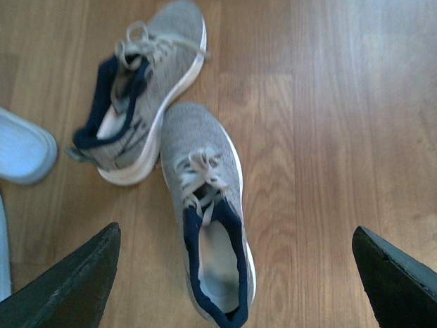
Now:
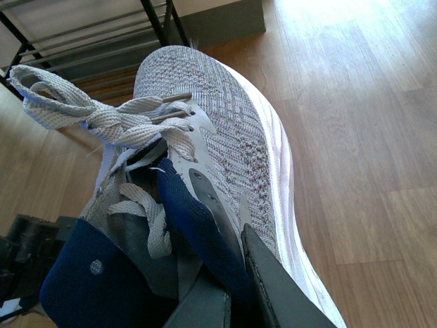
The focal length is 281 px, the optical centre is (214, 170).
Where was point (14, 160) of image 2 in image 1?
out of view
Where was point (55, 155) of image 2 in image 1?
out of view
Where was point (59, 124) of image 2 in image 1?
moved
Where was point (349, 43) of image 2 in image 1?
out of view
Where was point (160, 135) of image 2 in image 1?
moved
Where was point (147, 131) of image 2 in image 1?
moved
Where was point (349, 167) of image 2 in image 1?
[344, 61]
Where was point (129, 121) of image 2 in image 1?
moved
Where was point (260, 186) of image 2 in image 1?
moved
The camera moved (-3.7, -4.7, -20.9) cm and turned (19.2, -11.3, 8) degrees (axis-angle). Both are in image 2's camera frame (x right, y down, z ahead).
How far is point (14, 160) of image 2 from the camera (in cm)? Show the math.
Match in image 1: out of view, so can't triangulate
Estimated depth ≈ 91.3 cm
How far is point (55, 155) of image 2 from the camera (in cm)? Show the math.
Match in image 1: out of view, so can't triangulate
Estimated depth ≈ 87.4 cm
